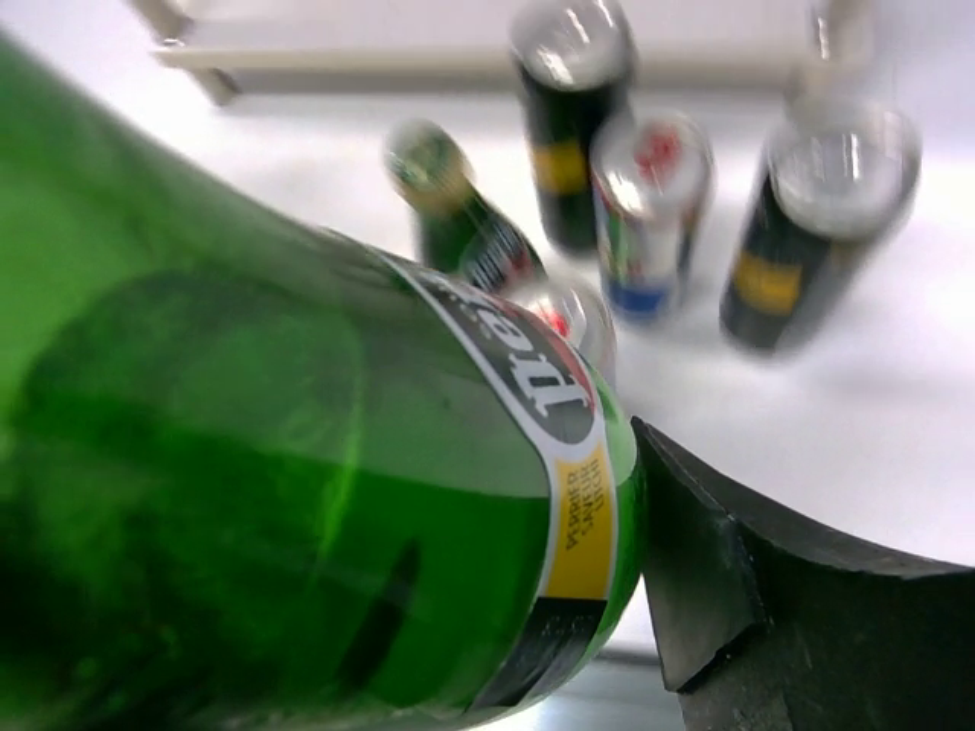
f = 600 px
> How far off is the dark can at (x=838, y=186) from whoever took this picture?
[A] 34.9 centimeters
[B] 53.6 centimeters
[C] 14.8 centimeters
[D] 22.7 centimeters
[D]
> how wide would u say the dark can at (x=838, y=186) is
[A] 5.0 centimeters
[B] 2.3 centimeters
[A]
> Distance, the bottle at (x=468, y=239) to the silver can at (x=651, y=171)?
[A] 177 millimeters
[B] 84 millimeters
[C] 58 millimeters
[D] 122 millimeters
[B]
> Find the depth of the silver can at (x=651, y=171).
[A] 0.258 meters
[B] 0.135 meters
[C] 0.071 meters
[A]
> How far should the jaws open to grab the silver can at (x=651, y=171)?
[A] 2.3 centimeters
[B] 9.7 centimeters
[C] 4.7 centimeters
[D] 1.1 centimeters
[C]
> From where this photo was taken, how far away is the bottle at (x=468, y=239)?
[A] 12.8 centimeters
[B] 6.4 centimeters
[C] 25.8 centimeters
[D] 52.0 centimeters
[C]
